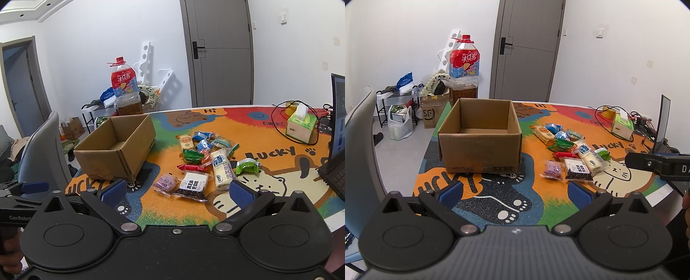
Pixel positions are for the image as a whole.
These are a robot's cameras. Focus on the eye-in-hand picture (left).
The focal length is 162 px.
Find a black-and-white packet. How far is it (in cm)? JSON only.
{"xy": [191, 186], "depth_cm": 30.7}
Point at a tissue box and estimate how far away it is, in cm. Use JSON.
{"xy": [300, 127], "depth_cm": 40.0}
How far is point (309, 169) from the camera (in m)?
0.314
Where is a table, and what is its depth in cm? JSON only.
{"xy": [280, 163], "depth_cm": 36.0}
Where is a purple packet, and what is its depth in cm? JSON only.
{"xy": [165, 183], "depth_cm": 33.3}
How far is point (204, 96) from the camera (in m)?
2.077
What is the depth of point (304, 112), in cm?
40.7
